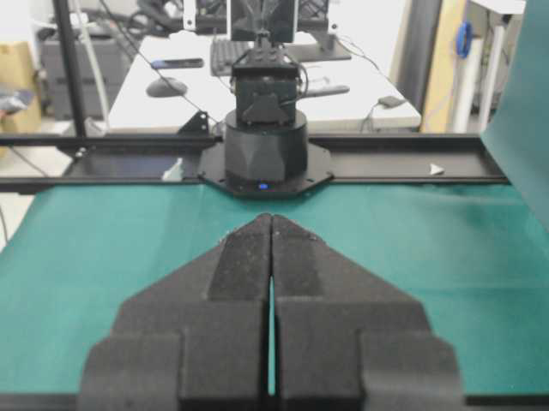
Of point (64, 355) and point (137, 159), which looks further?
point (137, 159)

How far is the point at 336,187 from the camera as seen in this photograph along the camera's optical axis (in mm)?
818

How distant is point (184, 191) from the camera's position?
799 mm

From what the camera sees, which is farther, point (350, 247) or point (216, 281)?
point (350, 247)

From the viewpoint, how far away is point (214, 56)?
1.419 m

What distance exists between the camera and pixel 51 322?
0.560 metres

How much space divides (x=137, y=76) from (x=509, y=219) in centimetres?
89.9

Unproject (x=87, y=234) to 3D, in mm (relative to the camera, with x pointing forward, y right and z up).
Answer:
(700, -230, -26)

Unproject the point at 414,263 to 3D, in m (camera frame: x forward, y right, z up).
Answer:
(0.655, 0.169, -0.058)

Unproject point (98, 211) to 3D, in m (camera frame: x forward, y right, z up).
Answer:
(0.747, -0.232, 0.002)

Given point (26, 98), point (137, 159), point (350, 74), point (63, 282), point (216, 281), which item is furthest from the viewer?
point (26, 98)

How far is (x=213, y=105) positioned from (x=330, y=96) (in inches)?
10.15

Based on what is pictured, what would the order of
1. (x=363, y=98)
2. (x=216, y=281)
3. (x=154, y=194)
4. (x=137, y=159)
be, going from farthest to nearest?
(x=363, y=98), (x=137, y=159), (x=154, y=194), (x=216, y=281)

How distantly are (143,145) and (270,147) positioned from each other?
282mm

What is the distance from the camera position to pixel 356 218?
0.741 m

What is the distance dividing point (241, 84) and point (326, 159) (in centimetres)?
21.5

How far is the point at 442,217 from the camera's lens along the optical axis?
748mm

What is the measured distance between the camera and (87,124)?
3.371 feet

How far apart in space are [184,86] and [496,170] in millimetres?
666

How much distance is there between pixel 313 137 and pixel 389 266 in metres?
0.362

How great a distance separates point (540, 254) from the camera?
673mm

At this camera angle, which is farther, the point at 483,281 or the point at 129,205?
the point at 129,205

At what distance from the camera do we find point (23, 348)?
528 mm
